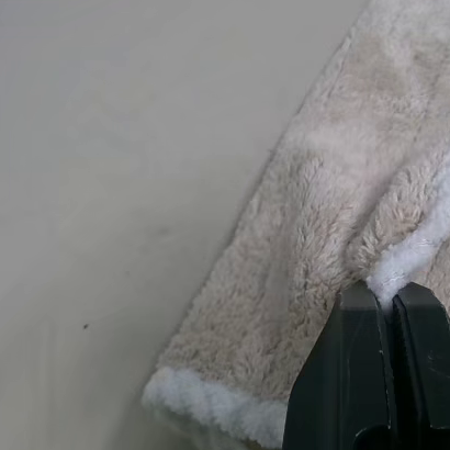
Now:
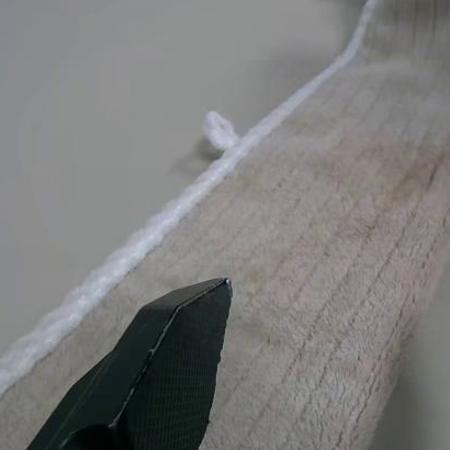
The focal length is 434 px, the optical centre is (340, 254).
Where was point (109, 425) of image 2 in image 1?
on the gripper
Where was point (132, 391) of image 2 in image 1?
on the gripper
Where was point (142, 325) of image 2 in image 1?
on the gripper
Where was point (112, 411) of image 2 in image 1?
on the gripper
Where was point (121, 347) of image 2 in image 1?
on the gripper
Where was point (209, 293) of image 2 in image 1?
on the gripper
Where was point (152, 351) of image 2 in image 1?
on the gripper
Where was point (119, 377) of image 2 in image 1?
on the gripper
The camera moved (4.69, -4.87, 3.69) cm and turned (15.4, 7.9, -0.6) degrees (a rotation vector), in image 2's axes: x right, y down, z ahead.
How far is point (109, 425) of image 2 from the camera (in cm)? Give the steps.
Match in image 1: it moves with the camera, so can't triangulate
Estimated depth ≈ 5.4 cm
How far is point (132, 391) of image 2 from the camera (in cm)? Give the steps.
Match in image 1: it moves with the camera, so can't triangulate
Estimated depth ≈ 5.9 cm
